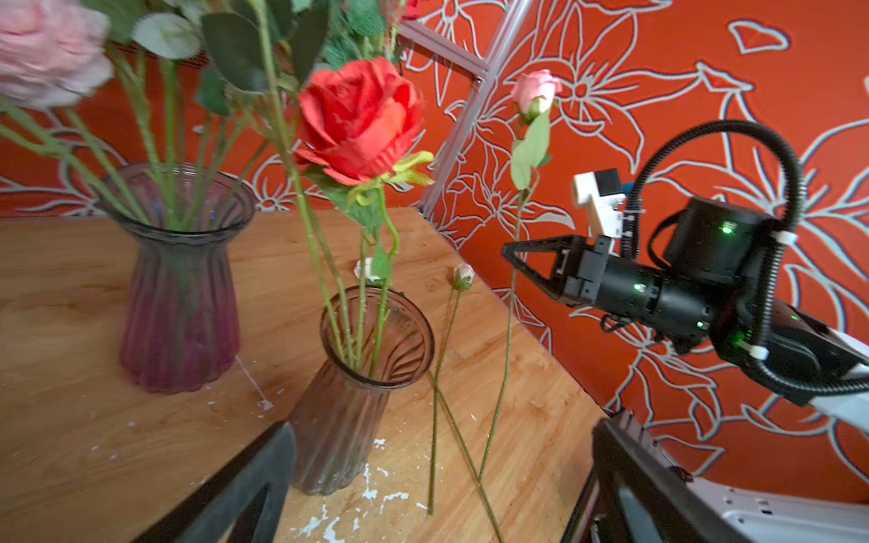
In a coordinate system for this image where y increases upward, would the red rose at pixel x=360, y=104 get a lower y value than the vase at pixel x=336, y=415? Format: JSON
=> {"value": "no"}
If the gripper always grabs whichever remaining object is closest to the camera, would it grab the red rose at pixel x=360, y=104 earlier than the vase? Format: JSON
=> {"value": "yes"}
If a depth image from this camera shows near things brighter, would the red rose at pixel x=360, y=104 appear brighter than the vase? Format: JSON
=> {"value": "yes"}
